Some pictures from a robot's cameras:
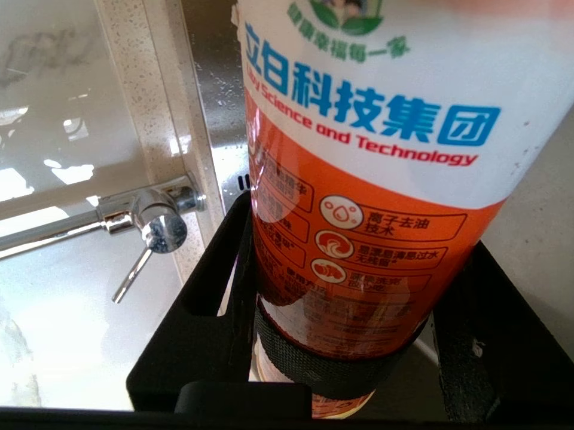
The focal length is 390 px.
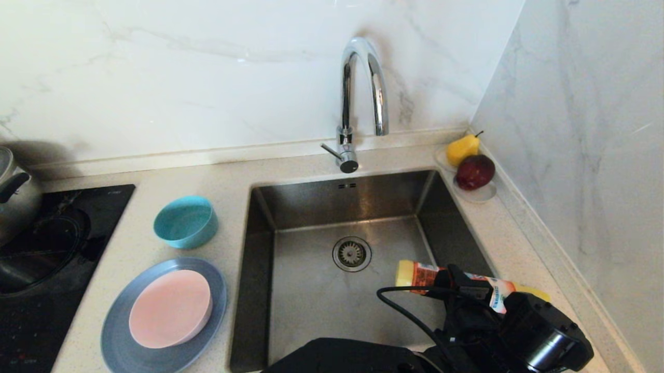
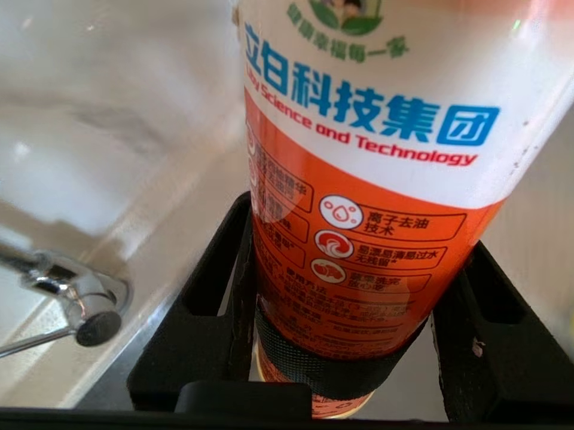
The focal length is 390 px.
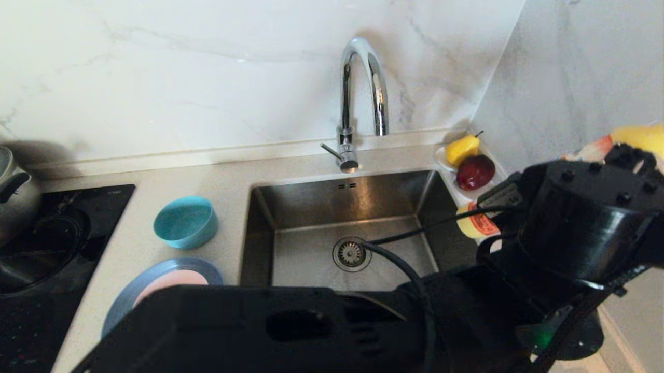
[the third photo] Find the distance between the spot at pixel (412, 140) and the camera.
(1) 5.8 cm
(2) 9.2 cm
(1) 5.8 cm
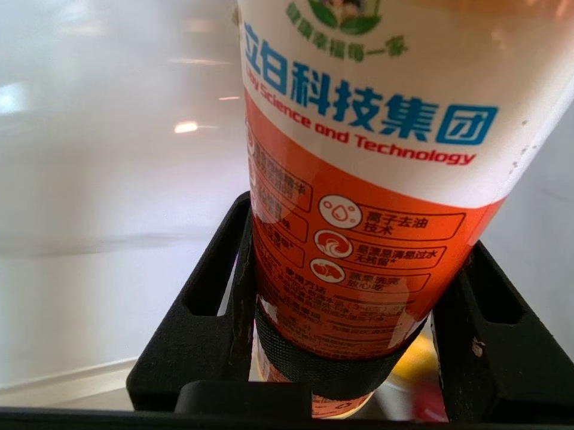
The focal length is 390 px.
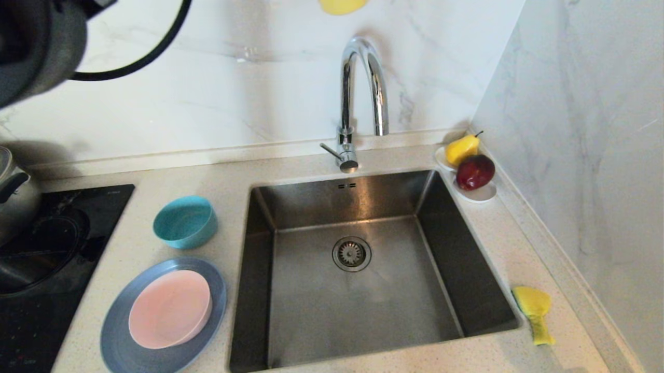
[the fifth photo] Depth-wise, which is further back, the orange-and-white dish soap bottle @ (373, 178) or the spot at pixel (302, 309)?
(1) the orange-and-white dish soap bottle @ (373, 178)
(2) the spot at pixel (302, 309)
(2) the spot at pixel (302, 309)
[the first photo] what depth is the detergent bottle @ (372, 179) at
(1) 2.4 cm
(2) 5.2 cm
(2) 5.2 cm
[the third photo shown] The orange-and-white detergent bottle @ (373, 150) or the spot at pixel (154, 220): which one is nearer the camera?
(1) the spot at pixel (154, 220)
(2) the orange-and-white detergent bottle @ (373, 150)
(2) the orange-and-white detergent bottle @ (373, 150)
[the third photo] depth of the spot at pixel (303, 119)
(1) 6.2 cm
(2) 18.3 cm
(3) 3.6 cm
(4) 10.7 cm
(1) 6.2 cm
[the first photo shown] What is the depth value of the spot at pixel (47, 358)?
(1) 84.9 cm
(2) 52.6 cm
(2) 52.6 cm
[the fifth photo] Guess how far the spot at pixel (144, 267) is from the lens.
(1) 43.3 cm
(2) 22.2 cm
(1) 43.3 cm
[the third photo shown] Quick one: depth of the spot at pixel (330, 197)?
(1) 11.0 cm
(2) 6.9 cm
(2) 6.9 cm
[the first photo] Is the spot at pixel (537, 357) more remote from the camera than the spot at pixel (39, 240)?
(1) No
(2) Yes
(1) No
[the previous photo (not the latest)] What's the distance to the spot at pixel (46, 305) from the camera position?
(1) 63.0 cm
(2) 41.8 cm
(2) 41.8 cm
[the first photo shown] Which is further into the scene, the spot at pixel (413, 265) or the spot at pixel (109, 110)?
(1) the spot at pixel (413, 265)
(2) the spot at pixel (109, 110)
(2) the spot at pixel (109, 110)
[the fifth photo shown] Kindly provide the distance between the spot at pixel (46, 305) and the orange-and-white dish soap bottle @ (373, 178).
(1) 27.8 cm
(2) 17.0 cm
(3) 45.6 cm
(3) 45.6 cm
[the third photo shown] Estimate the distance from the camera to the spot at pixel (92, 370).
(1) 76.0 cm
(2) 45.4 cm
(2) 45.4 cm
